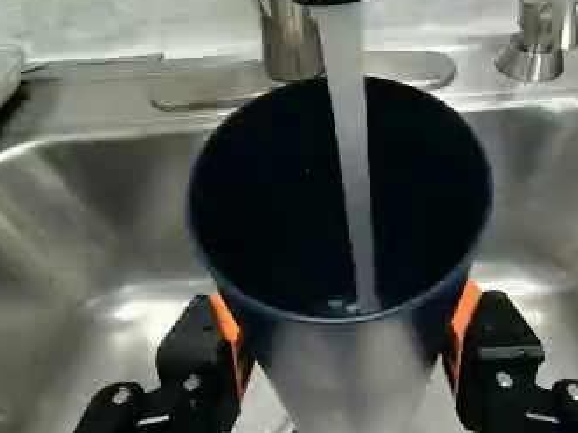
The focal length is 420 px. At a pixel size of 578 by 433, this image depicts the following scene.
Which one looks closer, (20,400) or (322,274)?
(322,274)

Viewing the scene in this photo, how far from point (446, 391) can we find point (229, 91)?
336 mm

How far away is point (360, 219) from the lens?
0.142 meters

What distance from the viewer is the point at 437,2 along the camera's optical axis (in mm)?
367

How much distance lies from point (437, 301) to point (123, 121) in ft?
1.117

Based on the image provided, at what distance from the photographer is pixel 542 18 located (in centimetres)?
28.8

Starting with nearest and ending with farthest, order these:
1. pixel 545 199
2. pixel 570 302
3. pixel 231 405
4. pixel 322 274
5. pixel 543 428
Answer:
pixel 543 428, pixel 231 405, pixel 322 274, pixel 545 199, pixel 570 302

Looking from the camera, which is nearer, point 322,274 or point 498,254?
point 322,274

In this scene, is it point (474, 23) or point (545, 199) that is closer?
point (545, 199)

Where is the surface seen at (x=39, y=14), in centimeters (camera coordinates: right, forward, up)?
(-23.2, 41.7, 18.9)

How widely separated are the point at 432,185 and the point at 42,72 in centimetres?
42.9

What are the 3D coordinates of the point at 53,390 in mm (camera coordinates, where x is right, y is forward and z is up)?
(-214, 420, -160)

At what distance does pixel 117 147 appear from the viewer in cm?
36.9

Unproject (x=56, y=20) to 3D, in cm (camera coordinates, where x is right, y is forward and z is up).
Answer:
(-21.8, 42.0, 18.6)

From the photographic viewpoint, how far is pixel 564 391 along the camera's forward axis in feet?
0.366

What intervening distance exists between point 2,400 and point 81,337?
87 millimetres

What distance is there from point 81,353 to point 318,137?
15.77 inches

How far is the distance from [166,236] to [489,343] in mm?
362

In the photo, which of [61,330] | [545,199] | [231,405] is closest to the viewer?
[231,405]

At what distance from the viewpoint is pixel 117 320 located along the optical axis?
1.528 ft

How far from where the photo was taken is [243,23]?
40.3cm

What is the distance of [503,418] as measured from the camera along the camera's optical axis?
0.107 meters

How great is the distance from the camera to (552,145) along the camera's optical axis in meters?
0.310
